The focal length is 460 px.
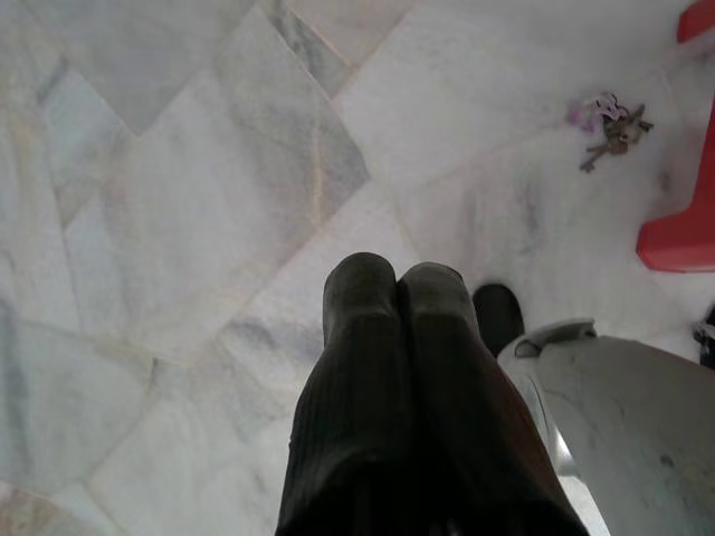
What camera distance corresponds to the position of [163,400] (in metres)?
0.767

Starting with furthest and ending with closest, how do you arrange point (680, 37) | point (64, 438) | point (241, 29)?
point (64, 438), point (241, 29), point (680, 37)

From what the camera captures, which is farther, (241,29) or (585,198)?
(241,29)

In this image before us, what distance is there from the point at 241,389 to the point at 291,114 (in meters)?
0.439

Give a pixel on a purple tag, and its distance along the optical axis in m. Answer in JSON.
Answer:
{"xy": [581, 113], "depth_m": 0.597}

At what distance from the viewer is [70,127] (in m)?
0.788

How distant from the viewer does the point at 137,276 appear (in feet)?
2.511

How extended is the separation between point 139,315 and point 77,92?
40.3 centimetres

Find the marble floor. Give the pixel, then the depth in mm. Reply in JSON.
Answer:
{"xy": [169, 169], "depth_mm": 740}

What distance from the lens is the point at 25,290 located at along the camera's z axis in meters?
0.825

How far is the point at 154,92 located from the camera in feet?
2.428

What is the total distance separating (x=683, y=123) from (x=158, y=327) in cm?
82.5

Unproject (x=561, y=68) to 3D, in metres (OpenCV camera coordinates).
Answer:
(0.265, -0.265, 0.600)

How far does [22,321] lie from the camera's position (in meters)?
0.830

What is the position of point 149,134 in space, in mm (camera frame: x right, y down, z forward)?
(-352, -220, 747)

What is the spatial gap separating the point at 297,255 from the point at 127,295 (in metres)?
0.318

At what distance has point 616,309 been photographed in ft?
1.989

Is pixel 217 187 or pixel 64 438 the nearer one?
pixel 217 187

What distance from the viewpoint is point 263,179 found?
703 mm
